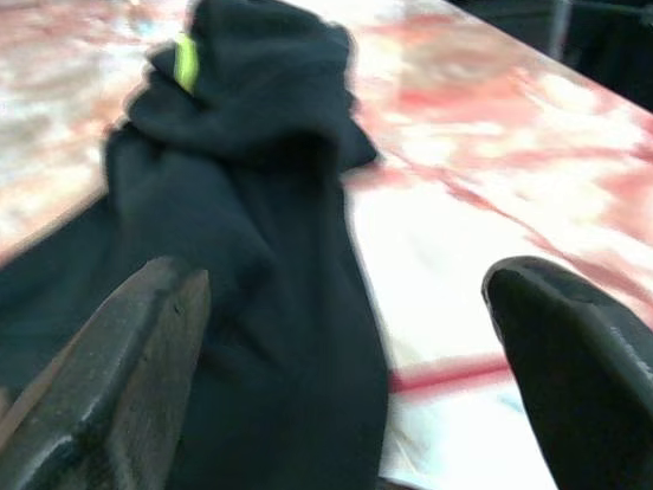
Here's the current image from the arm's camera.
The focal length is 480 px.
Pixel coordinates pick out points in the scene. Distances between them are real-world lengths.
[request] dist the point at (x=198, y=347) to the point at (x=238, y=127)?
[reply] Approx. 14.0cm.
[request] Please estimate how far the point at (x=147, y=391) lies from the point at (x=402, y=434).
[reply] Approx. 9.3cm.
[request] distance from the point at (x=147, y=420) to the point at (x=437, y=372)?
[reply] Approx. 10.9cm.
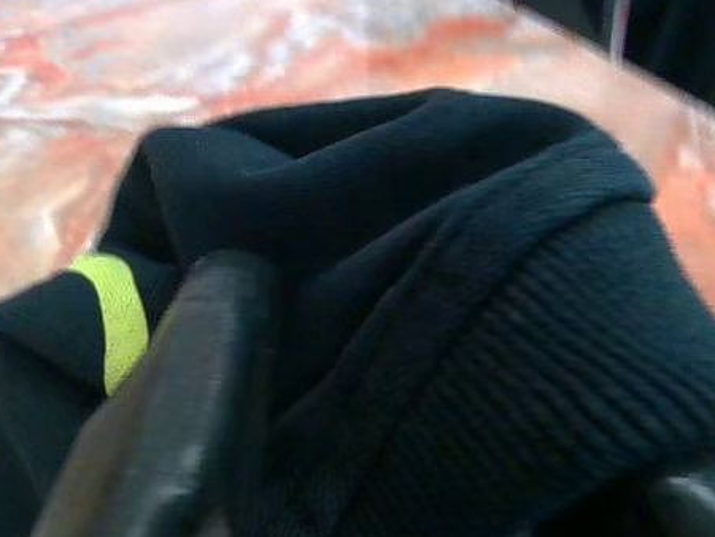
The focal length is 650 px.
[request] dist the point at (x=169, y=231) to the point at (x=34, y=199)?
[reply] Approx. 22.4cm.
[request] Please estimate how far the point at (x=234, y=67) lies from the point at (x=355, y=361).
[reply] Approx. 36.0cm.
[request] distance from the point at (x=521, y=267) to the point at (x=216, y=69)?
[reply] Approx. 37.5cm.
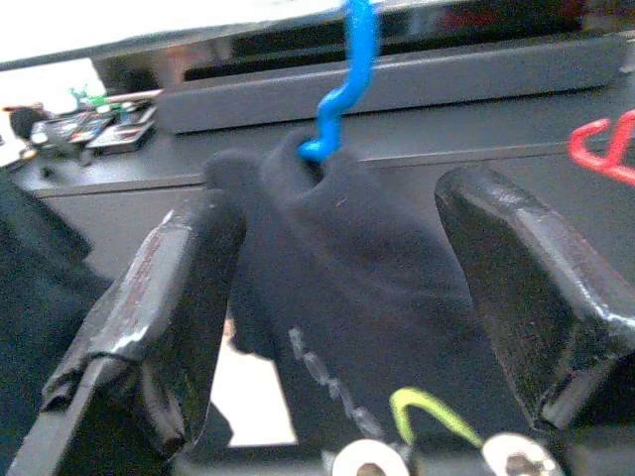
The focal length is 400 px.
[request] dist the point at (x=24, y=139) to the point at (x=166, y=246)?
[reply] Approx. 94.4cm.
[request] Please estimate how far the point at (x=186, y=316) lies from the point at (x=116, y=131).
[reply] Approx. 83.2cm.
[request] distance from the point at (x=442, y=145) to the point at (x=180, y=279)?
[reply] Approx. 52.1cm.
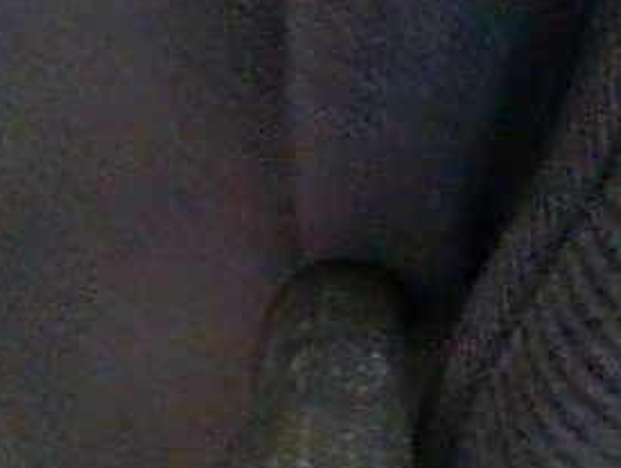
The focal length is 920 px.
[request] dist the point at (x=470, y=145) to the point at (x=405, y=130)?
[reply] Approx. 0.6cm.
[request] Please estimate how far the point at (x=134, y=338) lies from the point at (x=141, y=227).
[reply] Approx. 1.4cm.
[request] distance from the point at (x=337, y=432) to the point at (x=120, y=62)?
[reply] Approx. 4.1cm.
